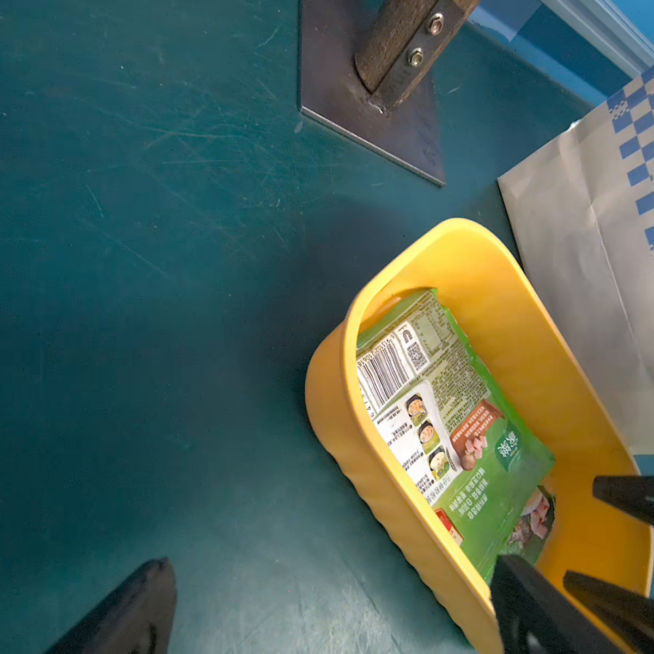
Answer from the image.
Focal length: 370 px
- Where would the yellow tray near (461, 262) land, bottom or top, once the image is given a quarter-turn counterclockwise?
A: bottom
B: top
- B
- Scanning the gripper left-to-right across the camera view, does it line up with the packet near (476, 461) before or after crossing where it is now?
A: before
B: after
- B
